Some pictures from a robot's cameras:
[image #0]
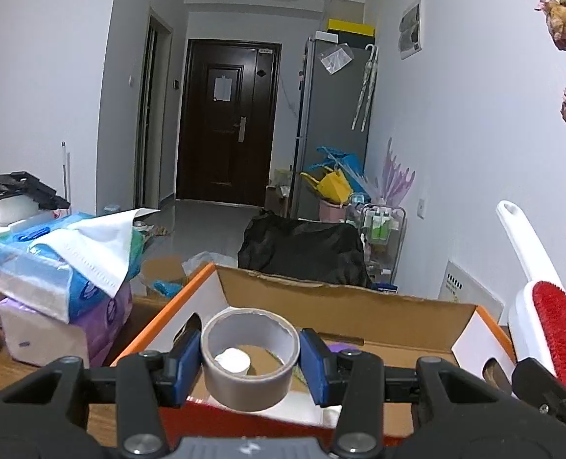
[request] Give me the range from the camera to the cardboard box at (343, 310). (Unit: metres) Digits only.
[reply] 0.41
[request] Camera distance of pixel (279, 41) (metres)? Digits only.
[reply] 4.19
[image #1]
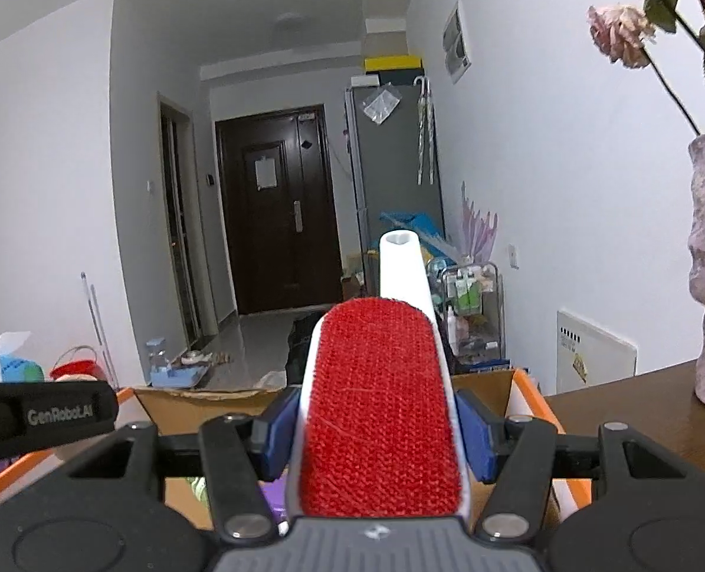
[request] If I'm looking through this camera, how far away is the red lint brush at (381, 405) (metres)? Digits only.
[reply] 0.13
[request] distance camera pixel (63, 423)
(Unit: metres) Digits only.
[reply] 0.11
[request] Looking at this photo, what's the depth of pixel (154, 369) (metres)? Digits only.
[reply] 2.57
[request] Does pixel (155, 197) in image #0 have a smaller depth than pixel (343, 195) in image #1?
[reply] yes
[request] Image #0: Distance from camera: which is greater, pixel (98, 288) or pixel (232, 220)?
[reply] pixel (232, 220)
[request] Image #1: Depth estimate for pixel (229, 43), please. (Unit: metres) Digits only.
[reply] 3.62
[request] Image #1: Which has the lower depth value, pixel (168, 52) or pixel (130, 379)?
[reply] pixel (130, 379)
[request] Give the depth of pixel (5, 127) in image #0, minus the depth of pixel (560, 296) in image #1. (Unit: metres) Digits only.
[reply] 0.92
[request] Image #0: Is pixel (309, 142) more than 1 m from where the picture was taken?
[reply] yes
